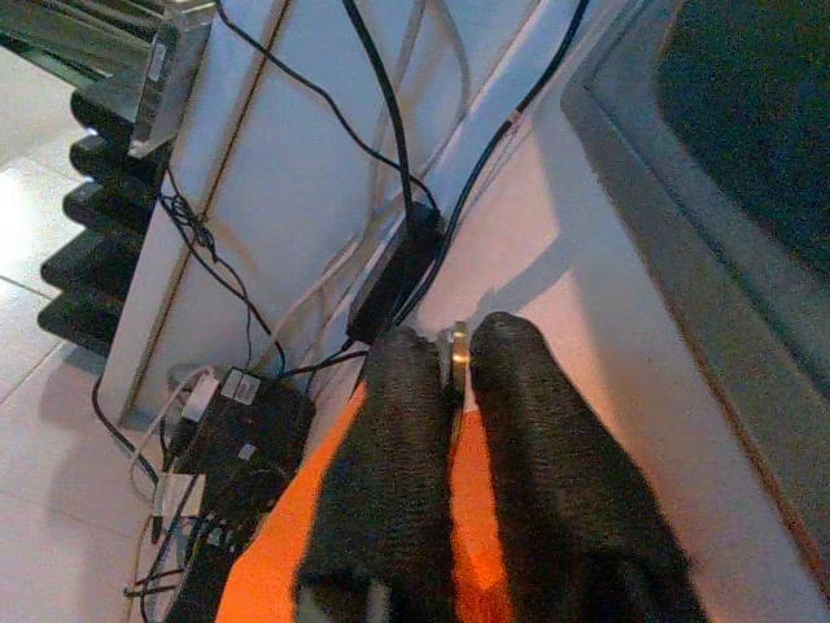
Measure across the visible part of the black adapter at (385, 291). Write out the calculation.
Real size ≈ 13.5 cm
Edges: (356, 340), (435, 210)
Apparent size = √((435 - 356)² + (340 - 210)²) = 152 px
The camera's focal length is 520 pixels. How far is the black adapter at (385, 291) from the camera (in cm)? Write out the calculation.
Depth = focal length × real size / apparent size = 520 × 13.5 / 152 = 46.2 cm
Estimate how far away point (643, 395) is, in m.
0.153
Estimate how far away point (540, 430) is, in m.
0.067
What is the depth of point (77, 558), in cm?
55.3
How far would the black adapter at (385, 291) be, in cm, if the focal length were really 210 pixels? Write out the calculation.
Depth = focal length × real size / apparent size = 210 × 13.5 / 152 = 18.7 cm
